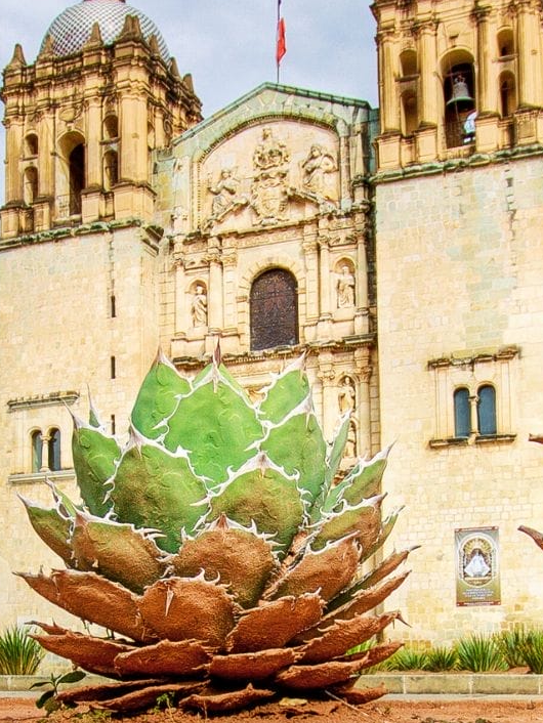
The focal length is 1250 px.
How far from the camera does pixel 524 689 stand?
10763mm

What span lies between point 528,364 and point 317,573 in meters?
15.5

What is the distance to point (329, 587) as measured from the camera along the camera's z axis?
5.44 meters

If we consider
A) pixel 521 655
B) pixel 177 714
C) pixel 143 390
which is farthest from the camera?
pixel 521 655

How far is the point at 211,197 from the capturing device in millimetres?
24482

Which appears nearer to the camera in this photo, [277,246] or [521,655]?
[521,655]

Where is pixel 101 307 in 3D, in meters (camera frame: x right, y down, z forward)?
(-3.23, -1.03, 23.93)

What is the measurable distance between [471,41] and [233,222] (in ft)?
18.4

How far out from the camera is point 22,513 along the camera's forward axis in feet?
77.0

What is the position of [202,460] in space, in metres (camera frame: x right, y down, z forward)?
(-0.32, 0.45, 5.75)

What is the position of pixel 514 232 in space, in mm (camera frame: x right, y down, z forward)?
(4074, -2154, 20848)

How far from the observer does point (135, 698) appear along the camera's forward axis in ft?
17.5

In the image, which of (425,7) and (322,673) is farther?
(425,7)

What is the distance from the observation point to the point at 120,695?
547 cm

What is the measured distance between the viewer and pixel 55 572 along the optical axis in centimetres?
514

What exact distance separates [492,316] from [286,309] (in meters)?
4.41

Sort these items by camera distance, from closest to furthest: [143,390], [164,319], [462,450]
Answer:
1. [143,390]
2. [462,450]
3. [164,319]

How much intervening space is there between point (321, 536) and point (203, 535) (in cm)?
82

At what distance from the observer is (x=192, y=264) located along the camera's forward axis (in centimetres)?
2435

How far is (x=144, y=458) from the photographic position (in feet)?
17.7

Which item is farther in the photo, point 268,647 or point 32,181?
point 32,181

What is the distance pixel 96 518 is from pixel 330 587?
1067 millimetres

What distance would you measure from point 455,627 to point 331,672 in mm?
14975
